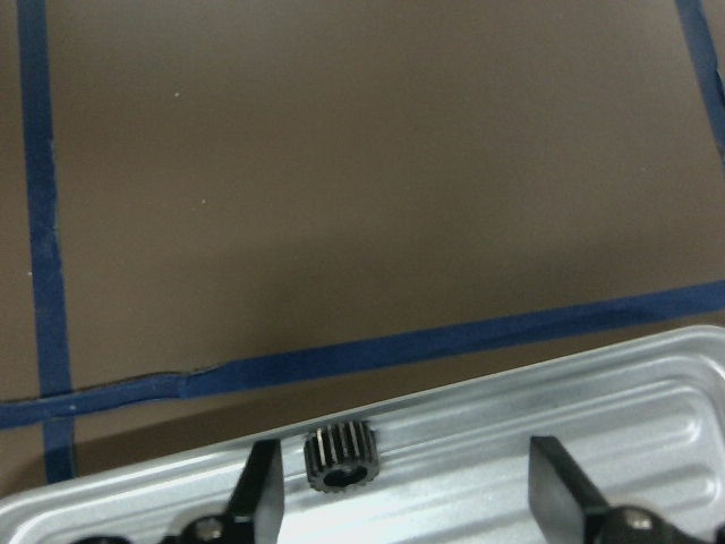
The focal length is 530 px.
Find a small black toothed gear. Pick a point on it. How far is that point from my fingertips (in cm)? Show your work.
Where the fingertips would meet: pixel (403, 461), depth ≈ 16.0 cm
Small black toothed gear: pixel (341, 450), depth ≈ 15.3 cm
Forward = object depth - fingertip depth = 15.3 - 16.0 = -0.7 cm
Right of the fingertips ≈ -1.9 cm
Down from the fingertips ≈ -0.6 cm
Distance = √(forward² + right² + down²) = √((-0.7)² + (-1.9)² + (-0.6)²) = 2.1 cm
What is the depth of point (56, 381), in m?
0.173
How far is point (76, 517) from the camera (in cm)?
16.3
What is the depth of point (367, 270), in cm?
18.2
